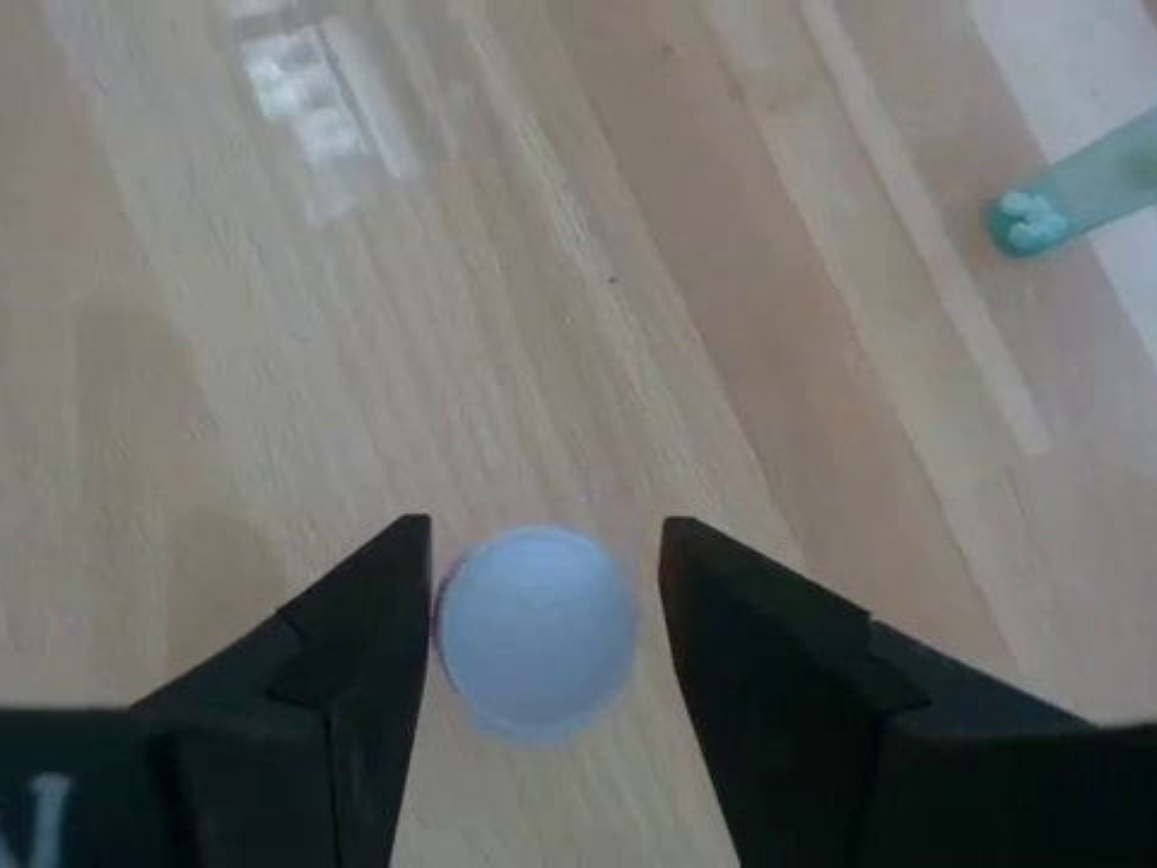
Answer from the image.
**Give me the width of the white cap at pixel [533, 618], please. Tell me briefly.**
About 2.5 cm across.

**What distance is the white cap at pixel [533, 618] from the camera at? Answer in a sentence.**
That's 9.8 cm.

